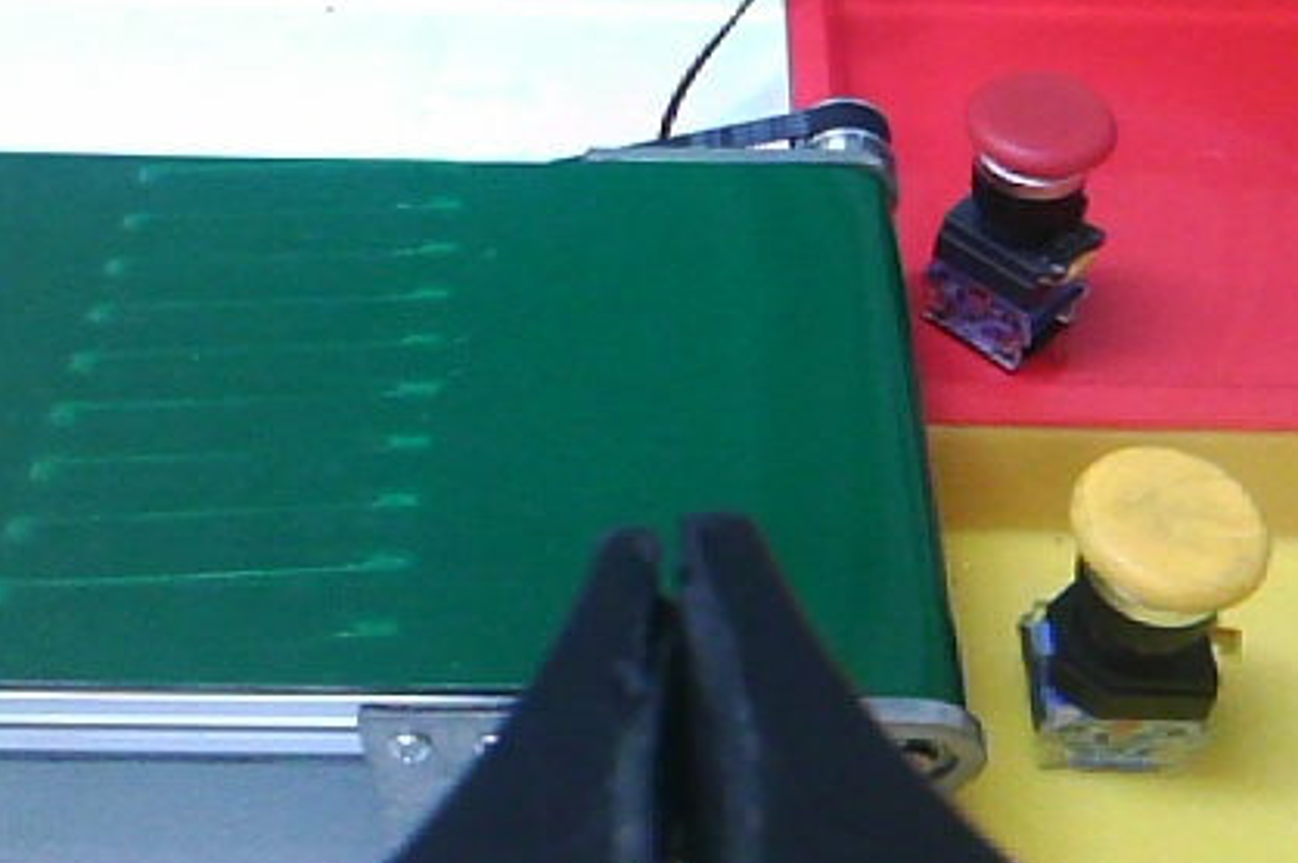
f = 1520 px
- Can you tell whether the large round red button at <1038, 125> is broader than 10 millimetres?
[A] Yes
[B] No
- A
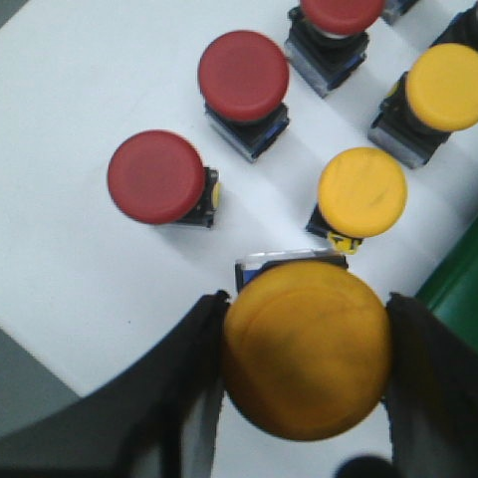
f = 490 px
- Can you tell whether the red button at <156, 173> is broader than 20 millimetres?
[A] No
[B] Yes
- B
